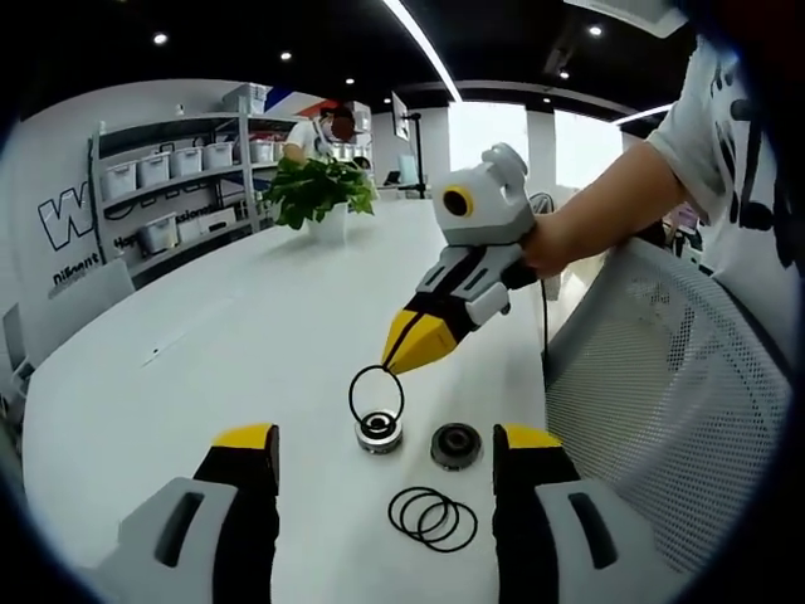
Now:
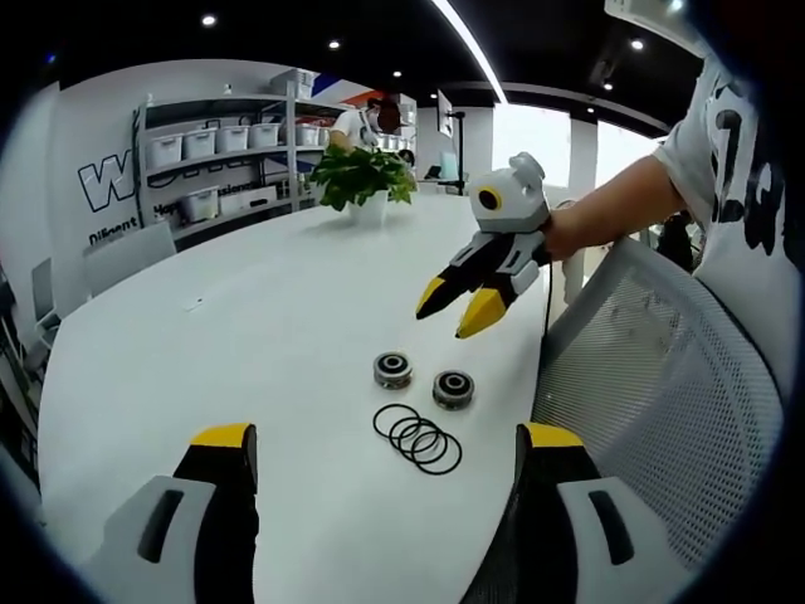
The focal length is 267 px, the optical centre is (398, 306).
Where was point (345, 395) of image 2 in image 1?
[327, 469]
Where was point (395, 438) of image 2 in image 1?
[397, 518]
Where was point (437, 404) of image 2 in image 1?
[438, 468]
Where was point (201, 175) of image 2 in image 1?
[159, 203]
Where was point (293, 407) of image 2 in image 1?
hidden
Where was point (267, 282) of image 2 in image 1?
[224, 322]
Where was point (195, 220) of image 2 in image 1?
[156, 251]
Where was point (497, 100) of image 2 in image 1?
[451, 98]
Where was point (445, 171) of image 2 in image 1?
[405, 175]
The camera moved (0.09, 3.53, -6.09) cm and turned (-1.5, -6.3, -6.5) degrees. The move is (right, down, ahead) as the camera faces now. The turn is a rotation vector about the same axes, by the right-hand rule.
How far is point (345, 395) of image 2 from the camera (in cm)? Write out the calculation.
Match in image 1: (327, 469)
Lens distortion: too large to triangulate
Estimated depth ≈ 26.5 cm
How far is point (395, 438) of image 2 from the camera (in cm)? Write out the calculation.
Match in image 1: (397, 518)
Lens distortion: too large to triangulate
Estimated depth ≈ 22.0 cm
